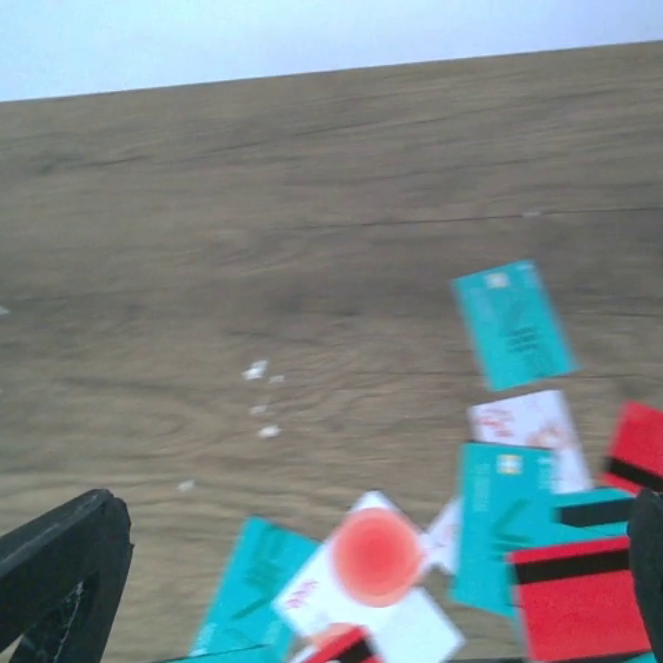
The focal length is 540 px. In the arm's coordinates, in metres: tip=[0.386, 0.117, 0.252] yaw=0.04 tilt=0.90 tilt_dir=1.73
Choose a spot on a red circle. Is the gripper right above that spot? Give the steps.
Red circle: pixel (377, 551)
Where the gripper would land: (440, 573)
Error right in the picture: about -0.036 m
Error up in the picture: about 0.012 m
Picture right, in the arm's axes = (cos(yaw), sin(yaw)) = (cos(0.04), sin(0.04)) = (0.999, 0.040)
Picture up, in the arm's axes = (-sin(yaw), cos(yaw)) = (-0.040, 0.999)
Move = error right * picture right + error up * picture up = -0.036 * (0.999, 0.040) + 0.012 * (-0.040, 0.999) = (-0.036, 0.011) m
Goal = tip + move = (0.386, 0.117) + (-0.036, 0.011) = (0.350, 0.128) m
Length of the move = sqrt((-0.036)^2 + 0.011^2) = 0.038 m
Lined up (within 0.02 m)? 0.038 >= 0.02, so no
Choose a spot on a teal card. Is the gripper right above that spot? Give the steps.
Teal card: pixel (521, 348)
Where the gripper would land: (440, 573)
Error right in the picture: about 0.059 m
Error up in the picture: about 0.135 m
Picture right, in the arm's axes = (cos(yaw), sin(yaw)) = (cos(0.04), sin(0.04)) = (0.999, 0.040)
Picture up, in the arm's axes = (-sin(yaw), cos(yaw)) = (-0.040, 0.999)
Move = error right * picture right + error up * picture up = 0.059 * (0.999, 0.040) + 0.135 * (-0.040, 0.999) = (0.054, 0.137) m
Goal = tip + move = (0.386, 0.117) + (0.054, 0.137) = (0.440, 0.254) m
Length of the move = sqrt(0.054^2 + 0.137^2) = 0.147 m
Lined up (within 0.02 m)? 0.147 >= 0.02, so no
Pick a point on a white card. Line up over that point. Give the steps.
White card: pixel (347, 586)
Where the gripper would land: (440, 573)
Error right in the picture: about -0.053 m
Error up in the picture: about -0.006 m
Picture right, in the arm's axes = (cos(yaw), sin(yaw)) = (cos(0.04), sin(0.04)) = (0.999, 0.040)
Picture up, in the arm's axes = (-sin(yaw), cos(yaw)) = (-0.040, 0.999)
Move = error right * picture right + error up * picture up = -0.053 * (0.999, 0.040) + (-0.006) * (-0.040, 0.999) = (-0.053, -0.008) m
Goal = tip + move = (0.386, 0.117) + (-0.053, -0.008) = (0.333, 0.109) m
Length of the move = sqrt((-0.053)^2 + (-0.008)^2) = 0.054 m
Already lined up (within 0.02 m)? 0.054 >= 0.02, so no
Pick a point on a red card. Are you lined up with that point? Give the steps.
Red card: pixel (573, 587)
Where the gripper would land: (440, 573)
Error right in the picture: about 0.072 m
Error up in the picture: about -0.007 m
Picture right, in the arm's axes = (cos(yaw), sin(yaw)) = (cos(0.04), sin(0.04)) = (0.999, 0.040)
Picture up, in the arm's axes = (-sin(yaw), cos(yaw)) = (-0.040, 0.999)
Move = error right * picture right + error up * picture up = 0.072 * (0.999, 0.040) + (-0.007) * (-0.040, 0.999) = (0.072, -0.004) m
Goal = tip + move = (0.386, 0.117) + (0.072, -0.004) = (0.458, 0.113) m
Length of the move = sqrt(0.072^2 + (-0.004)^2) = 0.072 m
Lined up (within 0.02 m)? 0.072 >= 0.02, so no
